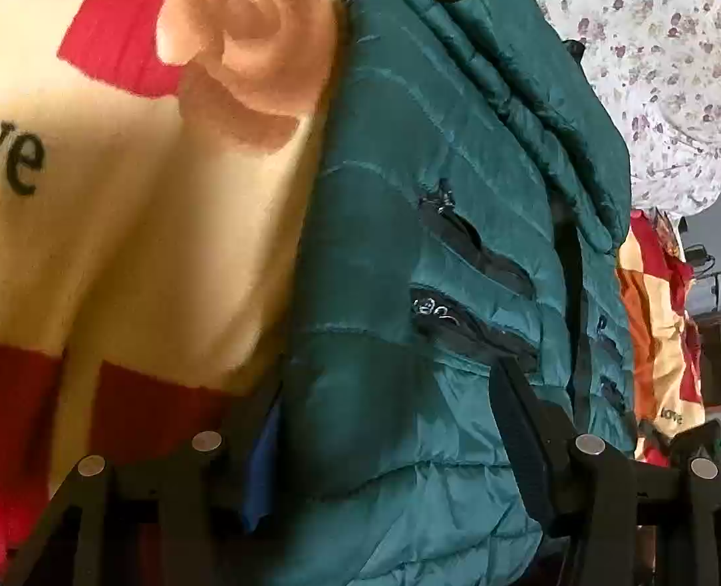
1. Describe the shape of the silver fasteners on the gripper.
The silver fasteners are round.
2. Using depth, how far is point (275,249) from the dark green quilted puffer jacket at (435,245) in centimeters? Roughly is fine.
6
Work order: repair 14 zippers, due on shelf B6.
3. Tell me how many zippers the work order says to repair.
The work order says to repair 14 zippers.
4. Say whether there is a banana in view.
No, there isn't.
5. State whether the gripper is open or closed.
The gripper is open.
